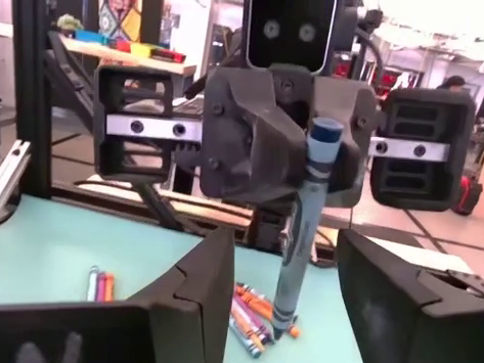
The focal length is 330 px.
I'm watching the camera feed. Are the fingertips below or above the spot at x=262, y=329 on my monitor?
above
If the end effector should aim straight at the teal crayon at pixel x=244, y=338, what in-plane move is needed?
left 3 cm / down 22 cm
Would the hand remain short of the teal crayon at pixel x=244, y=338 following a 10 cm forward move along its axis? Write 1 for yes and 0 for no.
1
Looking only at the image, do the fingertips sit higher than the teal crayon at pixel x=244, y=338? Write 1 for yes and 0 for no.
1
